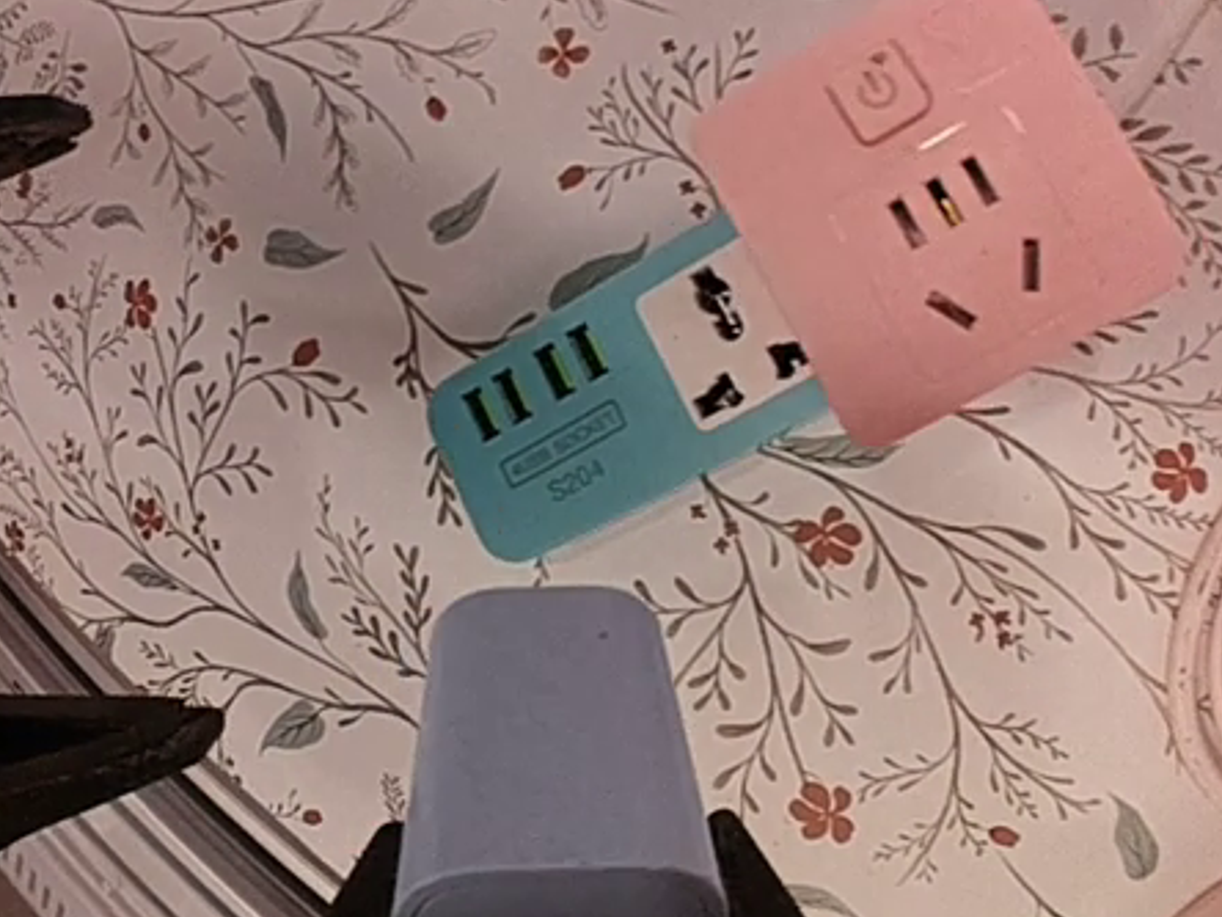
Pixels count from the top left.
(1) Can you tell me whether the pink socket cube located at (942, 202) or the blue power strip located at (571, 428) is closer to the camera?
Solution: The pink socket cube
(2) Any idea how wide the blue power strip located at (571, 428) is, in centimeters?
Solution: 4.9 cm
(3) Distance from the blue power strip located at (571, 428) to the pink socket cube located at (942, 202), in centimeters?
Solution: 11.0 cm
